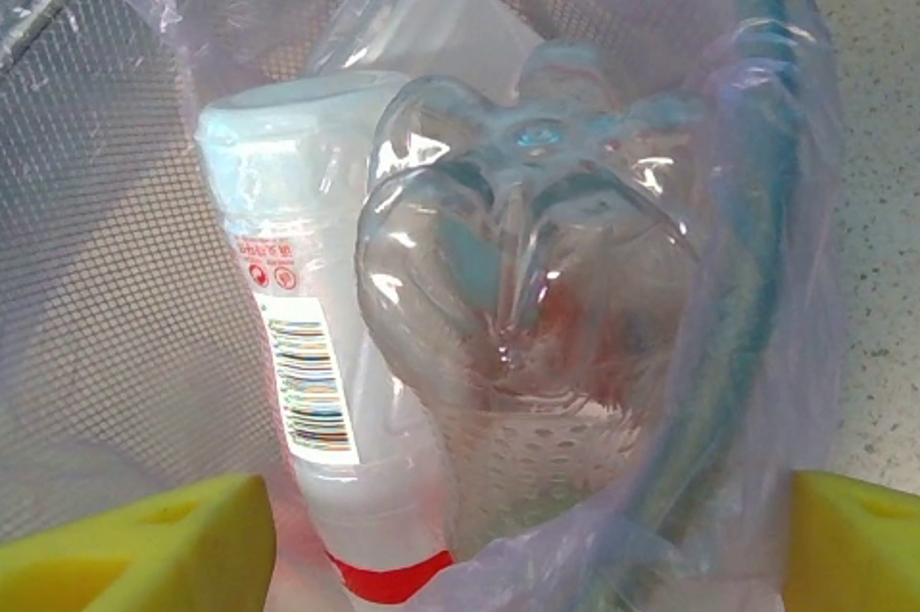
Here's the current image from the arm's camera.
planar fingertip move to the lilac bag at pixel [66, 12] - left 0.14 m / up 0.03 m
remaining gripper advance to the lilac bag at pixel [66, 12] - 0.18 m
